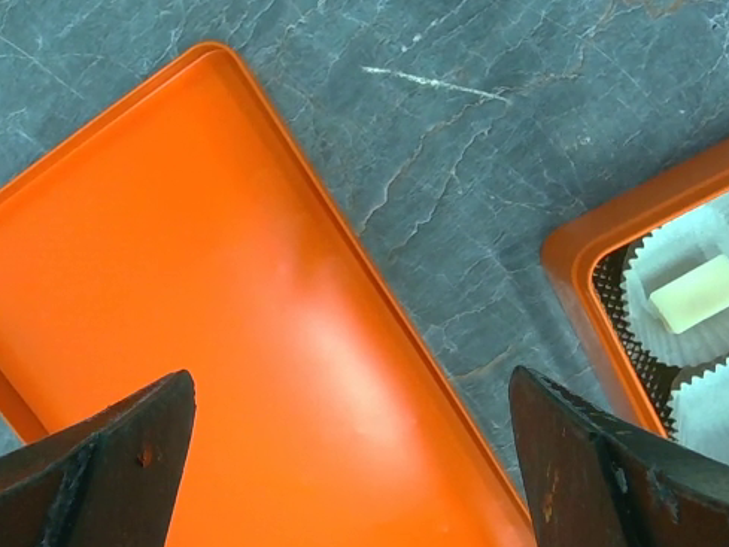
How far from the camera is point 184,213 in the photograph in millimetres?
281

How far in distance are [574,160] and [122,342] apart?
9.28 inches

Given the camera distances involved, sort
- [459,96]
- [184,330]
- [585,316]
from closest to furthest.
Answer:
1. [585,316]
2. [459,96]
3. [184,330]

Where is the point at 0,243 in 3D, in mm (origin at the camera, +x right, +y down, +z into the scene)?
(-181, -15, 287)

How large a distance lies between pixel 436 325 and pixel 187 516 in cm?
17.1

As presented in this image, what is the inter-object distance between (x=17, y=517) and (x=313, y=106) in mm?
228

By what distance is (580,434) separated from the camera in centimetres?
10.1

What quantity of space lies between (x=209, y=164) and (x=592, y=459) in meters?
0.227

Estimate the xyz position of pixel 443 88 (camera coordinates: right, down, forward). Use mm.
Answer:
(35, -82, 267)

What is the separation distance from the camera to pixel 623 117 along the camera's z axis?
0.266 metres

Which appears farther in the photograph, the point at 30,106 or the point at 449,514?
the point at 449,514

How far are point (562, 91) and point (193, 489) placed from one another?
27.0 cm

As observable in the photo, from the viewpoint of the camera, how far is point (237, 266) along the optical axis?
28.4 cm

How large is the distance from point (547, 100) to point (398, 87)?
0.219ft

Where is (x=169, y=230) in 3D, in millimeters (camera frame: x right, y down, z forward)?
(-94, -21, 282)

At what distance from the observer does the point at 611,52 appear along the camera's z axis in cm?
26.1

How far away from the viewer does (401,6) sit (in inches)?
10.31

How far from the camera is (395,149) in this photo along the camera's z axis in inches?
10.71

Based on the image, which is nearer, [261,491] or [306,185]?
[306,185]

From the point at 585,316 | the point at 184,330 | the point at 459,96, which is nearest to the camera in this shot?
the point at 585,316

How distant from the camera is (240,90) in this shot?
0.270 metres

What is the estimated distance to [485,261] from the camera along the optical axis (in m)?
0.279
